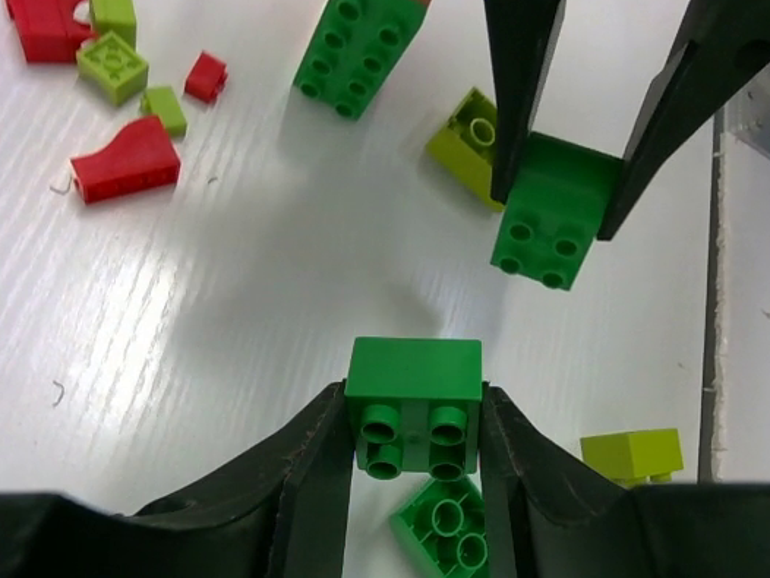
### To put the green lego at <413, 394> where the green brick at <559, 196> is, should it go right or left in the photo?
right

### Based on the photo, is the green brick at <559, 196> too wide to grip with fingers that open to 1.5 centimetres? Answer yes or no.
Yes.

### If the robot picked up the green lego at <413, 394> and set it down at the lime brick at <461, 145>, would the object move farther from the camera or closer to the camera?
farther

